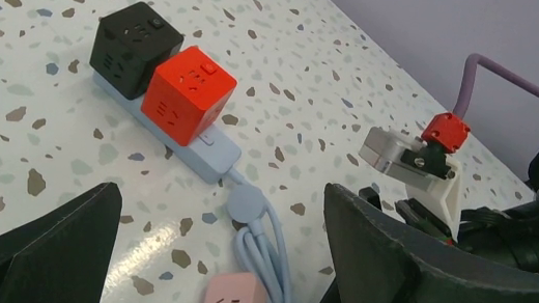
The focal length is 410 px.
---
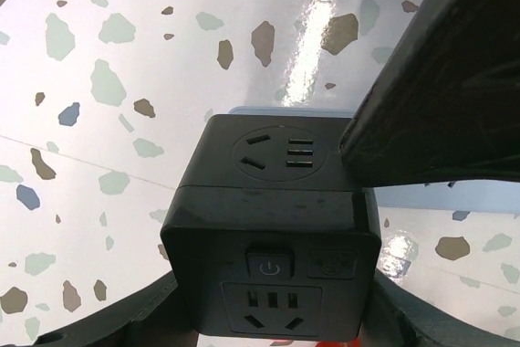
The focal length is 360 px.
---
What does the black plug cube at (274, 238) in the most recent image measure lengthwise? 3.1 inches
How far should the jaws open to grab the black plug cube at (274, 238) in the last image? 2.2 inches
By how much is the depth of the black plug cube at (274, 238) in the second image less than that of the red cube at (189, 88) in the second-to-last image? 10.4 inches
